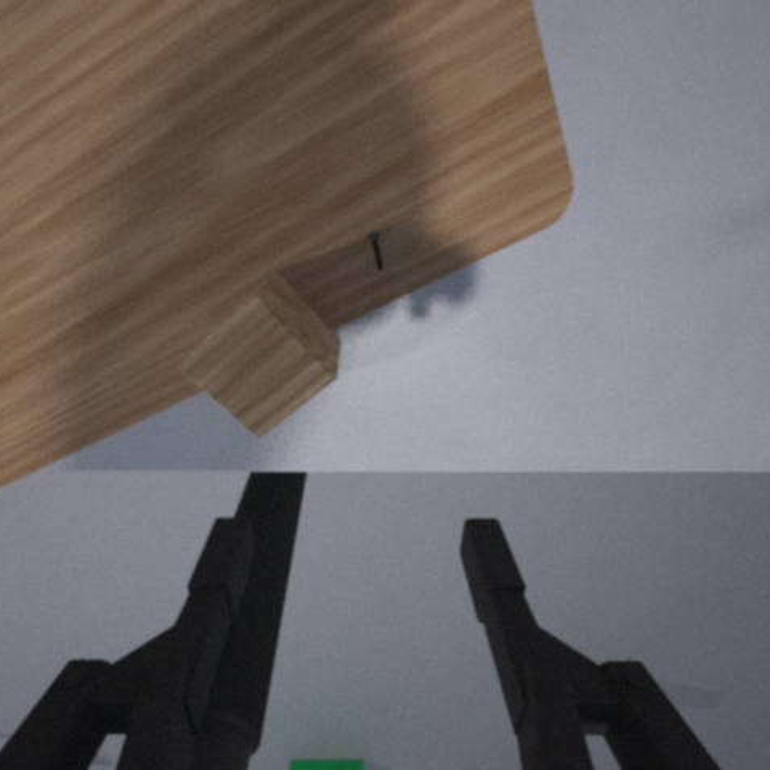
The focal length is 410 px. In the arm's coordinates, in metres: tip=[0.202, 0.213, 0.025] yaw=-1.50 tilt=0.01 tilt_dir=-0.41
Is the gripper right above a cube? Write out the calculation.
Cube: pixel (265, 358)
Where the gripper would land: (357, 359)
Gap right in the image ≈ -0.038 m
Gap up in the image ≈ 0.019 m
Image right, in the arm's axes = (cos(yaw), sin(yaw)) = (cos(-1.50), sin(-1.50)) = (0.071, -0.997)
Image up, in the arm's axes = (-sin(yaw), cos(yaw)) = (0.997, 0.071)
Move = gap right * image right + gap up * image up = -0.038 * (0.071, -0.997) + 0.019 * (0.997, 0.071) = (0.016, 0.039) m
Goal = tip + move = (0.202, 0.213) + (0.016, 0.039) = (0.218, 0.252) m
Length of the move = sqrt(0.016^2 + 0.039^2) = 0.042 m
Lined up (within 0.02 m)? 0.042 >= 0.02, so no
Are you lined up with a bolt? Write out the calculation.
Bolt: pixel (376, 249)
Where the gripper would land: (357, 359)
Gap right in the image ≈ 0.009 m
Gap up in the image ≈ 0.057 m
Image right, in the arm's axes = (cos(yaw), sin(yaw)) = (cos(-1.50), sin(-1.50)) = (0.071, -0.997)
Image up, in the arm's axes = (-sin(yaw), cos(yaw)) = (0.997, 0.071)
Move = gap right * image right + gap up * image up = 0.009 * (0.071, -0.997) + 0.057 * (0.997, 0.071) = (0.057, -0.005) m
Goal = tip + move = (0.202, 0.213) + (0.057, -0.005) = (0.259, 0.208) m
Length of the move = sqrt(0.057^2 + (-0.005)^2) = 0.057 m
Lined up (within 0.02 m)? 0.057 >= 0.02, so no
